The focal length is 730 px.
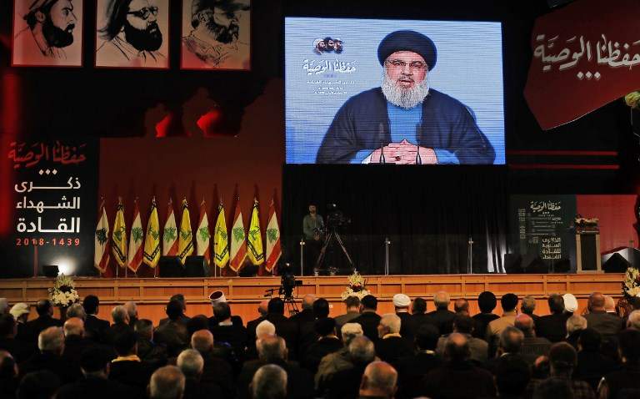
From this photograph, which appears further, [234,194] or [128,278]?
[234,194]

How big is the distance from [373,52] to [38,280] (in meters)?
7.01

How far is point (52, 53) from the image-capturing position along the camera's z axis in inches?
510

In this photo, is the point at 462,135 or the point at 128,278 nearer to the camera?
the point at 128,278

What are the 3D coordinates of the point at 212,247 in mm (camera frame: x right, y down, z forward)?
(-1870, 837, 12703)

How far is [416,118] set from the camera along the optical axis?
1338 cm

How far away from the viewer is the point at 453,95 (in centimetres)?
1347

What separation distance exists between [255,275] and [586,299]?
5022 mm

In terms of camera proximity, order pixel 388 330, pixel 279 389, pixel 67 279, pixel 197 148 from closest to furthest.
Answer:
pixel 279 389 < pixel 388 330 < pixel 67 279 < pixel 197 148

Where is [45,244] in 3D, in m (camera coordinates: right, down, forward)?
(-4.71, 0.76, 12.47)

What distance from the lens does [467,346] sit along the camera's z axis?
3.65 meters

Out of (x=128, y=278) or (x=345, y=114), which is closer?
(x=128, y=278)

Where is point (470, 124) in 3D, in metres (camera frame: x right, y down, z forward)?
(2.78, -1.38, 13.44)

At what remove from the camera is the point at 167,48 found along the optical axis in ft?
43.4

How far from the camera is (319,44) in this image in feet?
43.5

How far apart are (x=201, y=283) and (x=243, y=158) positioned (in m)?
3.30

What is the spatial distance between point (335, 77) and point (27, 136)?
5503 millimetres

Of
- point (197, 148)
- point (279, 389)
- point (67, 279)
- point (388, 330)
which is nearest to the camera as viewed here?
point (279, 389)

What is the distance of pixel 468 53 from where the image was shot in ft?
44.5

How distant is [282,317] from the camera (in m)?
6.08

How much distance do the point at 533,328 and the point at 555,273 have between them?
6.20 m

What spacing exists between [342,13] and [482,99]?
307cm

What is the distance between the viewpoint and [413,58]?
13.5 m
